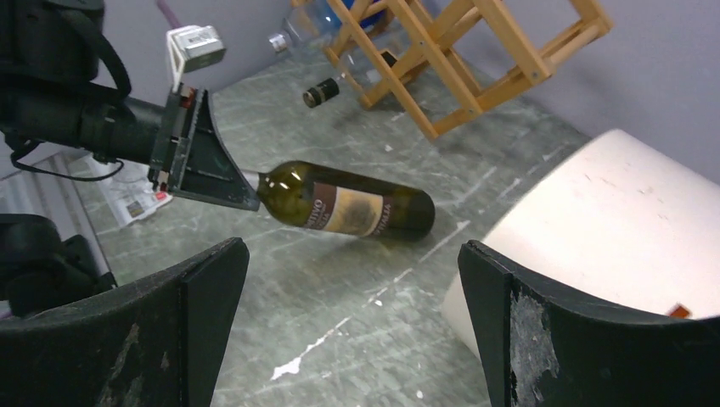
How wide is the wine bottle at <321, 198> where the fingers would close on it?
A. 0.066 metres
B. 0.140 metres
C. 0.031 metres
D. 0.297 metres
A
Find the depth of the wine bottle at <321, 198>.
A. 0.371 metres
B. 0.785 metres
A
